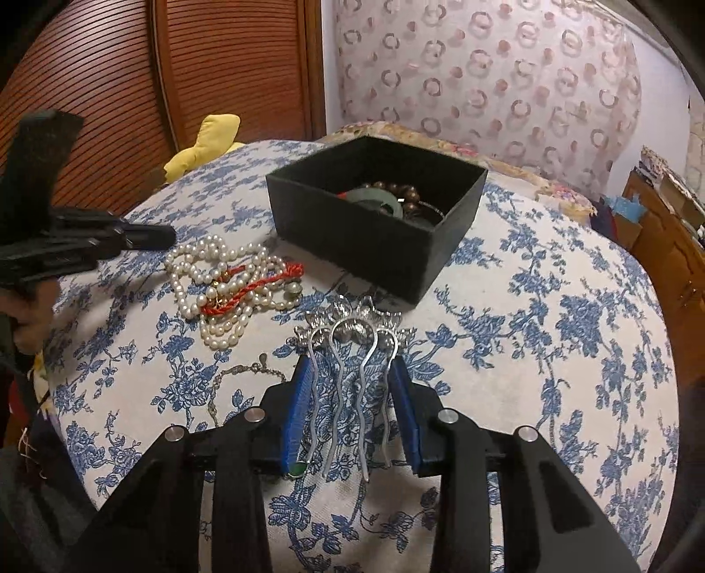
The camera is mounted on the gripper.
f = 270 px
What's the z-distance of the yellow plush toy at 207,146 from the camera? -> roughly 0.517 meters
Which is further into the scene, the point at 354,128 or the black open box at 375,229? -> the point at 354,128
Give me the depth of the silver hair comb at 354,328. -> roughly 0.156 meters
Find the distance between the point at 361,381 and the camera. -> roughly 0.136 meters
The point at 495,338 and the point at 367,500: which of them is farther from the lens? -> the point at 495,338
